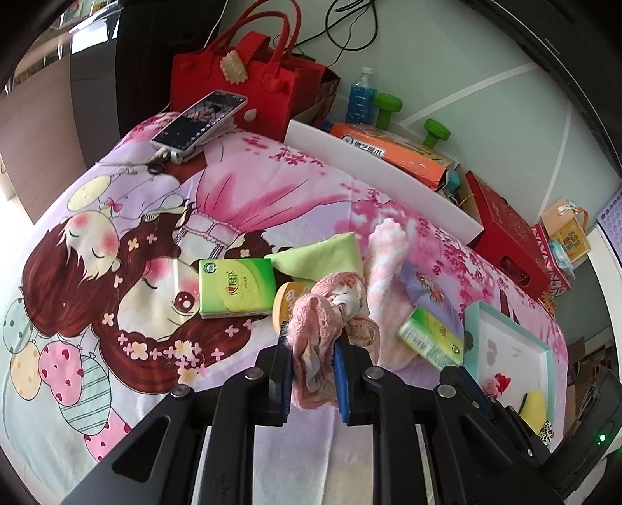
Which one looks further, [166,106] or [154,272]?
[166,106]

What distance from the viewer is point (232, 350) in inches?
7.00

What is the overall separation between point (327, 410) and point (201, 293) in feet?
0.458

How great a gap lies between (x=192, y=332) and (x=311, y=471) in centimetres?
15.1

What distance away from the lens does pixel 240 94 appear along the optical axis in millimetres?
349

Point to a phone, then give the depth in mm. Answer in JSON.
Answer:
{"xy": [200, 121], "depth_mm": 280}

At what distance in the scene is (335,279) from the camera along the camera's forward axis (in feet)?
0.423

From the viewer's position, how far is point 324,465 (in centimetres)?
14.4

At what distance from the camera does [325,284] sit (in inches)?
5.01

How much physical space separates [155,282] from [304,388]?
167mm

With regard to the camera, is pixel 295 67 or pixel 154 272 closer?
pixel 154 272

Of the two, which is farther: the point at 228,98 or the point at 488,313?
the point at 228,98

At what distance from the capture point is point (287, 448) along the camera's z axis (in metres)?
0.146

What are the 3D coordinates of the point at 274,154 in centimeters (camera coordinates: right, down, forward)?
(-5.4, -17.3, 33.3)

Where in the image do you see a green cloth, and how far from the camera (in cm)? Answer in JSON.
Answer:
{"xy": [323, 256], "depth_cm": 20.4}

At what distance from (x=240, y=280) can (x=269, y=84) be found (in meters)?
0.347

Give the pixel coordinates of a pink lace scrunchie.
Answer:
(327,311)

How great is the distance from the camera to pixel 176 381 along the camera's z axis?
0.149 meters

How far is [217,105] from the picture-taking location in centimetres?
29.8

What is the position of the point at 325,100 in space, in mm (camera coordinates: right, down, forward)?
(37, -409, 482)

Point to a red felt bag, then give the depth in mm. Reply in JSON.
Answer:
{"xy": [245, 82], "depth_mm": 330}
